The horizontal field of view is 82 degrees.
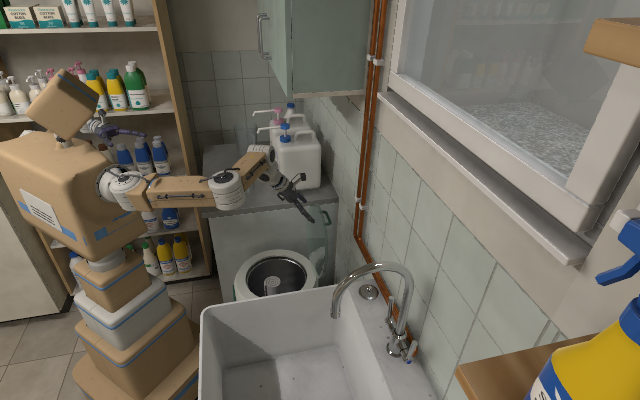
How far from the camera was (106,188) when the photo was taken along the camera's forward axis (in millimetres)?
1069

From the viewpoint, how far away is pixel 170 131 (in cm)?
214.3

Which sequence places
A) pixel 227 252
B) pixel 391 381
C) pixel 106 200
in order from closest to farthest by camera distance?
1. pixel 391 381
2. pixel 106 200
3. pixel 227 252

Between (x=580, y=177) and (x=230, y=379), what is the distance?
4.076 feet

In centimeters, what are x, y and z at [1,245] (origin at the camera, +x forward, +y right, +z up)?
(179.0, -153.6, -21.9)

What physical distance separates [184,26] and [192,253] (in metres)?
1.40

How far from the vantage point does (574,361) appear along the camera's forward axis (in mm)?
305

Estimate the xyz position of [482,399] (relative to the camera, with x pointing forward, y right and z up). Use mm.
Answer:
(392, 172, -211)

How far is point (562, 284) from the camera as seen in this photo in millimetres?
538

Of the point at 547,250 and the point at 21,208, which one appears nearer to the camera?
the point at 547,250

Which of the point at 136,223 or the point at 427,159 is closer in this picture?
the point at 427,159

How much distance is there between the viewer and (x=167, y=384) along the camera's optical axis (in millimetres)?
1641

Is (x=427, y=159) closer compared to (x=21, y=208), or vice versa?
(x=427, y=159)

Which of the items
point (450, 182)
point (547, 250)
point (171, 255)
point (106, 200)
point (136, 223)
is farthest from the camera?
point (171, 255)

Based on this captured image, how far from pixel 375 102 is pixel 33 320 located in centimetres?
231.2

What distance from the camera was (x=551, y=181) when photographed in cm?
52.5

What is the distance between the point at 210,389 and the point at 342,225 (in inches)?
33.85

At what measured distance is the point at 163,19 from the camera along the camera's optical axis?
165.1 centimetres

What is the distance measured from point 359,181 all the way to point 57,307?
1896 mm

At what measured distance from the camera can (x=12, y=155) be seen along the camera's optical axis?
1106mm

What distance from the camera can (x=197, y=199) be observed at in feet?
3.40

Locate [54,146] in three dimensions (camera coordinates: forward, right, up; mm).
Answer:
(1162, -831, 167)

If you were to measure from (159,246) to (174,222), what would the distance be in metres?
0.21
